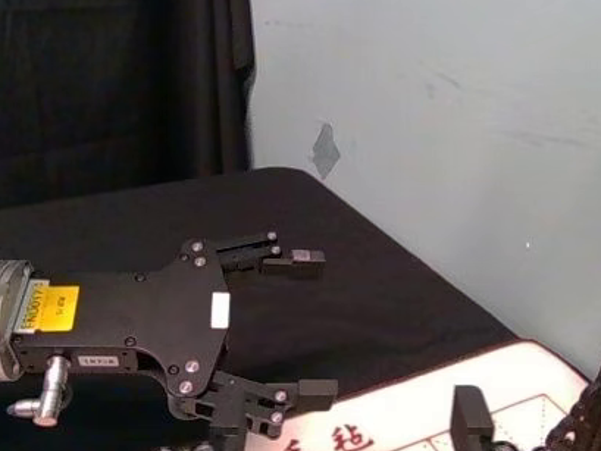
| point (459,218) distance from viewpoint | 0.52 m |
| larger camera distance point (33,250) or point (274,56) | point (274,56) |
| dist point (274,56) to point (56,177) | 0.37 m |
| distance from camera to point (6,303) | 0.26 m |
| farther-by point (56,177) vs point (406,121) | 0.30 m |
